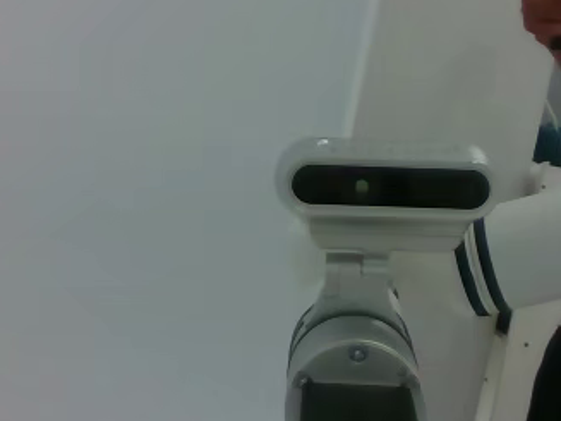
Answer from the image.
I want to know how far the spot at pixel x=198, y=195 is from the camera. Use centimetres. 85.4 centimetres
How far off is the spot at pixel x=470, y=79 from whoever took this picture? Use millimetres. 2011 millimetres
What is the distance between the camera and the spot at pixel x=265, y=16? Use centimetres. 84.2 centimetres
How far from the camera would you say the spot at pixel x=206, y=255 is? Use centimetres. 85.8 centimetres
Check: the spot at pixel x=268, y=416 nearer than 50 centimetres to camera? no
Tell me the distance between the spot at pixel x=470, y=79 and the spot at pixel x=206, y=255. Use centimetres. 126.3 centimetres
